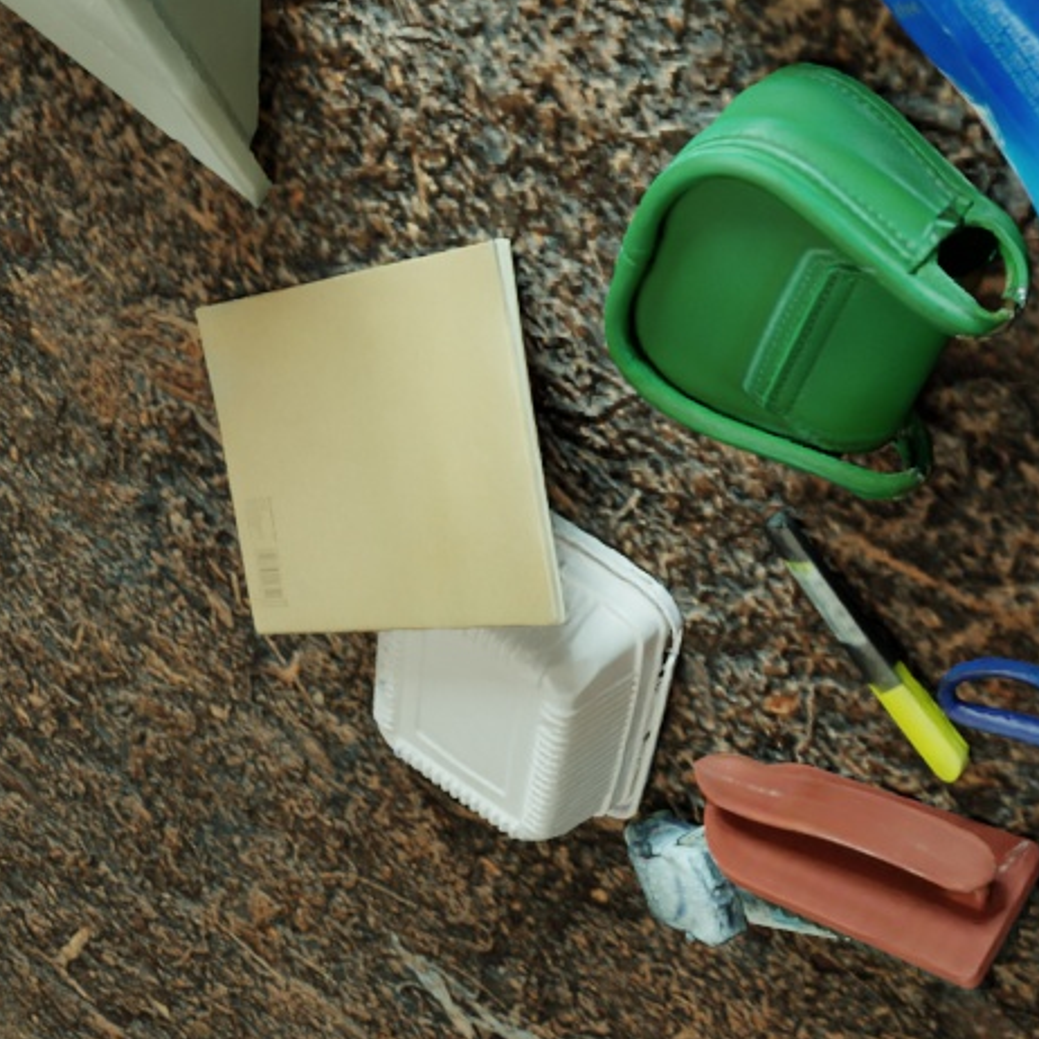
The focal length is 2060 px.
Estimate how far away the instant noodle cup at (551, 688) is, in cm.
90.6
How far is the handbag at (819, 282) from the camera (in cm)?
65.9
